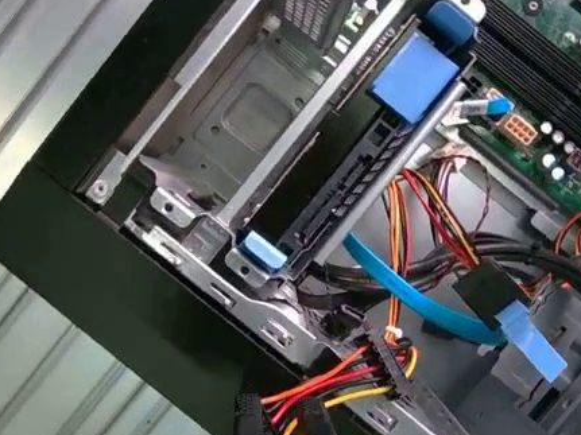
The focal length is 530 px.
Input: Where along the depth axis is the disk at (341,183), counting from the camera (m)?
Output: 0.200 m.
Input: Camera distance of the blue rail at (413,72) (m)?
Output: 0.194 m.
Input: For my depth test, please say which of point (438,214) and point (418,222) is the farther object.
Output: Point (418,222).
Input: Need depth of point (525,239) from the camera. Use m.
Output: 0.355 m.
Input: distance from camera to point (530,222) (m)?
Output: 0.352 m.
